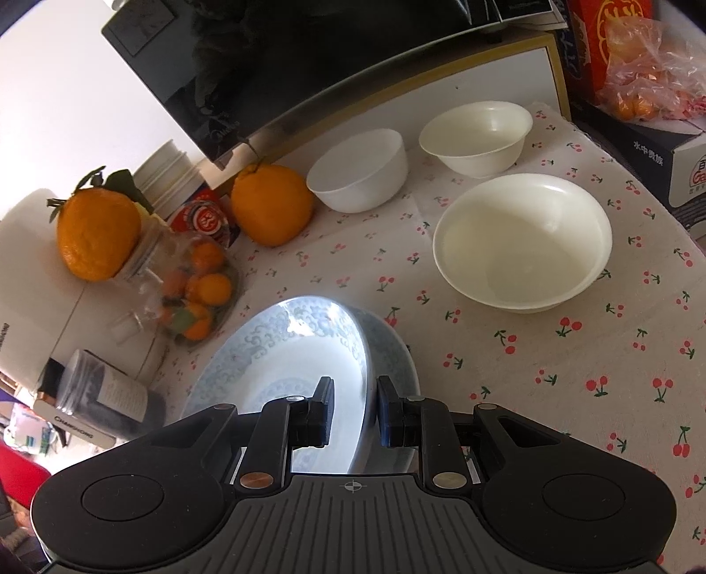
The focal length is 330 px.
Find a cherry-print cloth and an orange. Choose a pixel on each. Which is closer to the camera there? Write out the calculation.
Cherry-print cloth: pixel (606, 367), depth ≈ 14.3 cm
Orange: pixel (270, 198), depth ≈ 32.3 cm
Compare the depths: 14.3 < 32.3
Answer: cherry-print cloth
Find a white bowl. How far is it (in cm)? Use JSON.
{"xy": [523, 242], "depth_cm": 21.9}
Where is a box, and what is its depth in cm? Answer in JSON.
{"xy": [579, 76], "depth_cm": 37.7}
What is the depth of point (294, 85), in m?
0.281
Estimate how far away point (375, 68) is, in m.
0.274
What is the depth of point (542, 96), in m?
0.321
